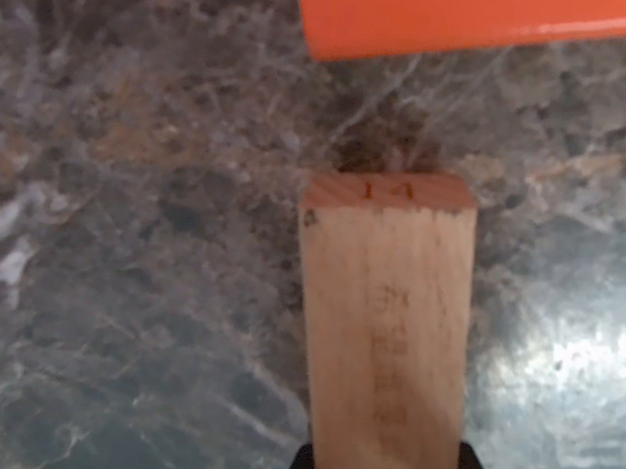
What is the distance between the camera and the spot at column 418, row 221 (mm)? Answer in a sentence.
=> The distance between the lens and the spot at column 418, row 221 is 62 millimetres.
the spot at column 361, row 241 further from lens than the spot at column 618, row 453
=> No
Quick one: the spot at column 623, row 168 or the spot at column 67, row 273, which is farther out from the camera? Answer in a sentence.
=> Of the spot at column 67, row 273 and the spot at column 623, row 168, the one farther from the camera is the spot at column 67, row 273.
